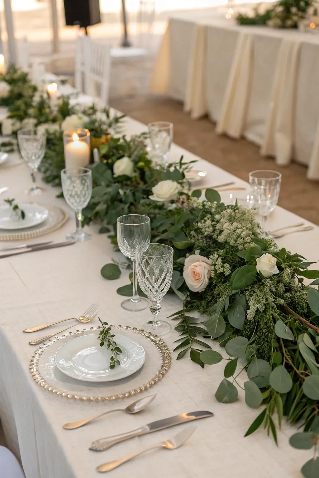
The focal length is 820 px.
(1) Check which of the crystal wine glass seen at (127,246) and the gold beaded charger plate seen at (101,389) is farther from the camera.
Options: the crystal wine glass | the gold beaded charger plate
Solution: the crystal wine glass
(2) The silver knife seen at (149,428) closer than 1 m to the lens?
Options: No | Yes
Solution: No
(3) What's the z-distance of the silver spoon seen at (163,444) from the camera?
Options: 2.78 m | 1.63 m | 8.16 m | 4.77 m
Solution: 1.63 m
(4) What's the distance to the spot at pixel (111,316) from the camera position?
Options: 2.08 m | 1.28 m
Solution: 2.08 m
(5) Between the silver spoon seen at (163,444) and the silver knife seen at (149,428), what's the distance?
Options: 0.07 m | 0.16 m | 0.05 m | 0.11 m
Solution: 0.05 m
